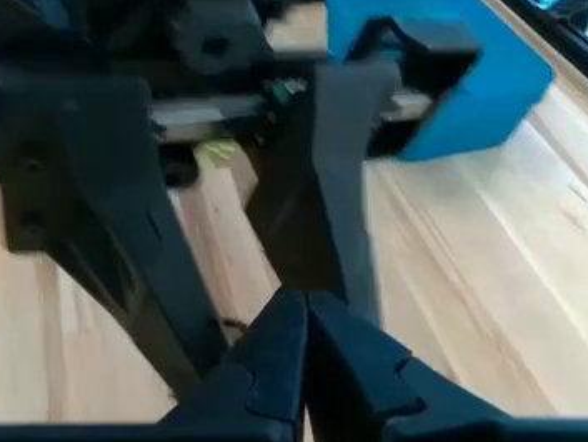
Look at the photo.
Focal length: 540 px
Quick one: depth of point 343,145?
roughly 13.5 cm
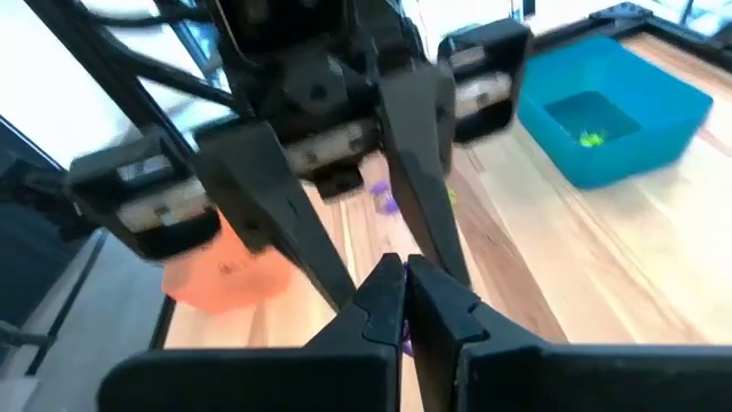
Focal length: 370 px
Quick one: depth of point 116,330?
roughly 155.5 cm
